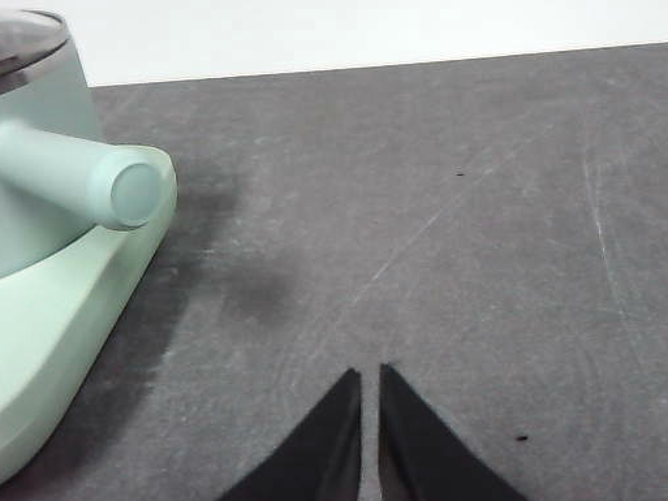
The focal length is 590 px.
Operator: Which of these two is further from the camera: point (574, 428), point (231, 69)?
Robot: point (231, 69)
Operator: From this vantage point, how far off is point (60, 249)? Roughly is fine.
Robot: 0.30 m
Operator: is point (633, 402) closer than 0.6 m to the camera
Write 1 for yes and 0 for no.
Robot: 1
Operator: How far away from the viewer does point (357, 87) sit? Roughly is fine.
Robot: 0.63 m
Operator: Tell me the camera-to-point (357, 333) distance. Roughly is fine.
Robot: 0.31 m
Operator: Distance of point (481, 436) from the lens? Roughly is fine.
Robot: 0.25 m
